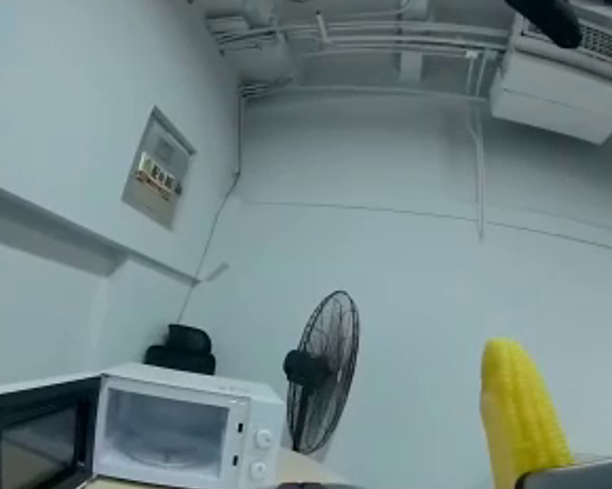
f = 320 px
| spatial distance point (402, 294) to point (423, 106) (meters) | 1.42 |
| foreground pick, point (174, 272) vs point (58, 302) | point (58, 302) |
| depth of point (532, 108) (meters) | 1.86 |
| measured distance point (58, 302) to point (480, 161) (meters) | 2.58 |
